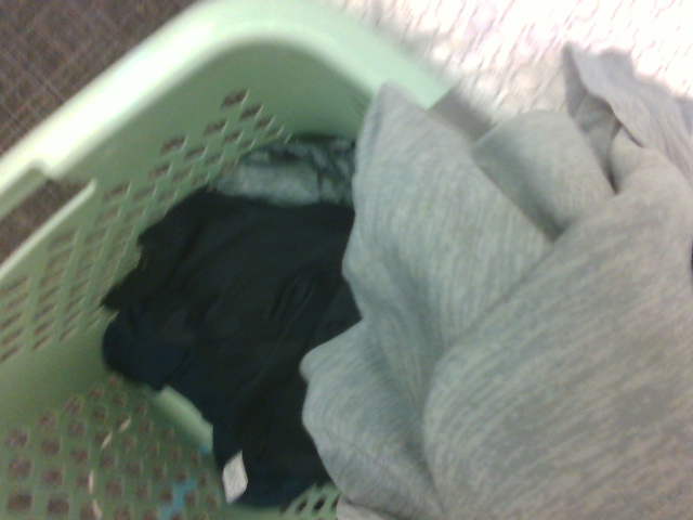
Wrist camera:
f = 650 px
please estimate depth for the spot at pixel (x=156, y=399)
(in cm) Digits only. 87.2
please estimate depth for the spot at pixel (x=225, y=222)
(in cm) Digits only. 62.6
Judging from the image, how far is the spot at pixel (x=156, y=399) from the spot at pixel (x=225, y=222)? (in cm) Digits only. 35.8
